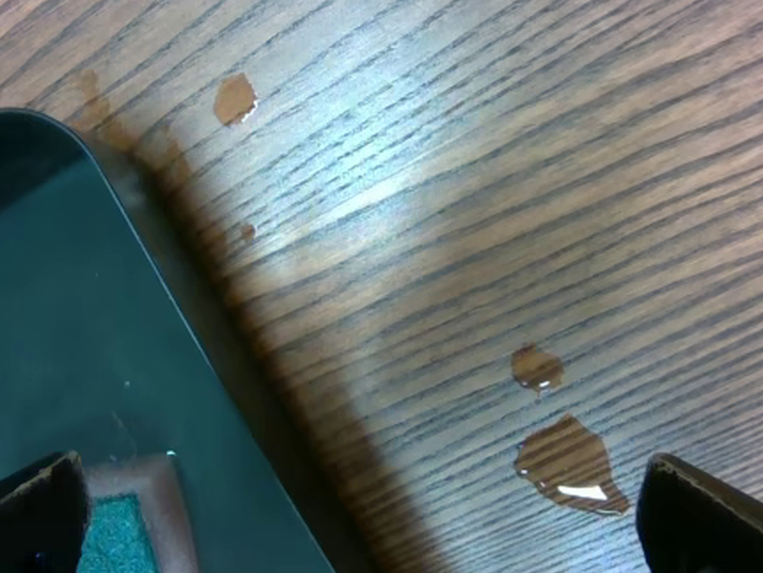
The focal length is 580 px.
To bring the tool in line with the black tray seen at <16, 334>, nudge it left.
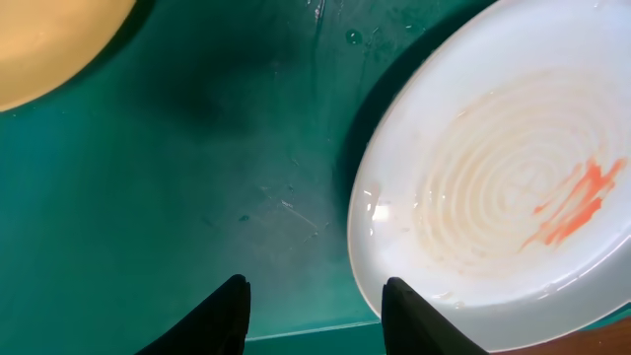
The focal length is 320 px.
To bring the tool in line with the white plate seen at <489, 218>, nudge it right.
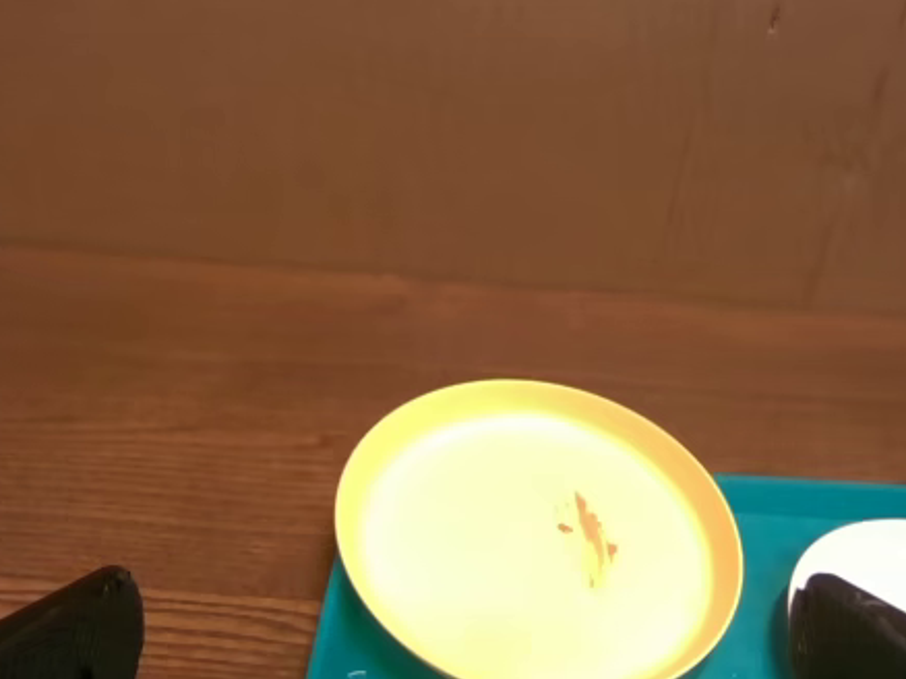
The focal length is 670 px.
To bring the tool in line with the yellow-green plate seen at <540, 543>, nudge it right.
